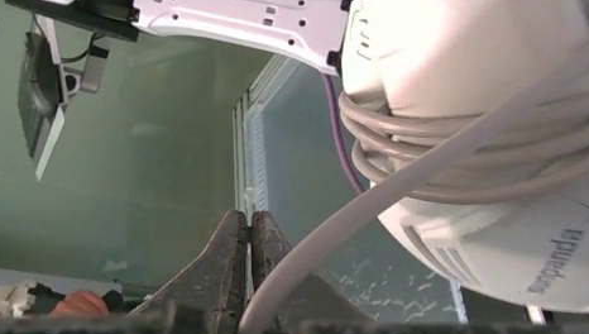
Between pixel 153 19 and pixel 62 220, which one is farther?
pixel 62 220

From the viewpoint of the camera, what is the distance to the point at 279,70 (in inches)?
37.00

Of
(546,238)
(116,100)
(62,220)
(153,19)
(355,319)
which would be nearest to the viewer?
(355,319)

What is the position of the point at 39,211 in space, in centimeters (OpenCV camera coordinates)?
(-80.4, 14.2, 166.1)

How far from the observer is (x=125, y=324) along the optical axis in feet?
0.111

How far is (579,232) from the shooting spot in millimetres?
138

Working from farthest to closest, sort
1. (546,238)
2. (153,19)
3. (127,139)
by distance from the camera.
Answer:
(127,139)
(153,19)
(546,238)

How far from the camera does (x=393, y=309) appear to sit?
1.870 ft

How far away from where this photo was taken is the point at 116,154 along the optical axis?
5.176 feet

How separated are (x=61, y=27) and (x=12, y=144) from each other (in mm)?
797

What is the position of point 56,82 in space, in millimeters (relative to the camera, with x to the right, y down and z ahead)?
(-297, -104, 652)

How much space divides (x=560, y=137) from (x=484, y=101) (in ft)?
0.058

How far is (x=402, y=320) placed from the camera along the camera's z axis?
555 millimetres

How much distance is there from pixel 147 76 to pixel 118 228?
60.1 centimetres

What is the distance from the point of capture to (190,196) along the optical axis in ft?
5.786

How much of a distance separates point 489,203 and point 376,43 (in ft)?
0.147

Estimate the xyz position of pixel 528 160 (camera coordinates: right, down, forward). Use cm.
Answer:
(5.1, -0.2, 12.2)

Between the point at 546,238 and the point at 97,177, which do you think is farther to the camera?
the point at 97,177

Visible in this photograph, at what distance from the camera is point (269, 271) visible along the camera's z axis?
0.096m

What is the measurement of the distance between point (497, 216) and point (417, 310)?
42.7cm

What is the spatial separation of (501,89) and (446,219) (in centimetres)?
4.3

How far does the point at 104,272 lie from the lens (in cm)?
194.2

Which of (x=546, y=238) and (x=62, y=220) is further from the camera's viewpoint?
(x=62, y=220)
